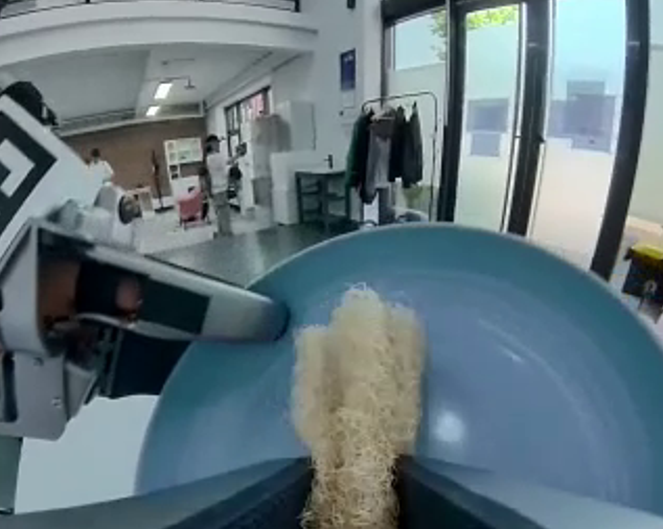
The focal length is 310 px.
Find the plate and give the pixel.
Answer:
(549,371)

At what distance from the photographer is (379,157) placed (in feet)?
10.309

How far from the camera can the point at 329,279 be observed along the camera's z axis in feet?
0.571

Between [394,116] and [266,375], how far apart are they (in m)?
3.255

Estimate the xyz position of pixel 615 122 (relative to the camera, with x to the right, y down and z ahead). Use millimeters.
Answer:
(2013, -1098, 1708)

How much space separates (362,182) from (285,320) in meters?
3.416

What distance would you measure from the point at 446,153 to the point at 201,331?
328.2 centimetres

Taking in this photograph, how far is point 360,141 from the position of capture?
3.279 m

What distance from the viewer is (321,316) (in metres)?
0.177

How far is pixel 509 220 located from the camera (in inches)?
102.82

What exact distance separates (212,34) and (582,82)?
3736 millimetres

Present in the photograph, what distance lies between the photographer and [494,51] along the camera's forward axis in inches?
92.84

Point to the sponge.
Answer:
(356, 394)

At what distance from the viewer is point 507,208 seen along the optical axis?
2.601 metres

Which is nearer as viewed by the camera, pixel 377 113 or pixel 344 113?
pixel 377 113

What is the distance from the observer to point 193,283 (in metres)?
0.147

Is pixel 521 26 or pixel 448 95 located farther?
pixel 448 95

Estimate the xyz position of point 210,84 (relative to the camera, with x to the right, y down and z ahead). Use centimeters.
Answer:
(-228.9, -340.0, 548.4)

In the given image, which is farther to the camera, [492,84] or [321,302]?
[492,84]
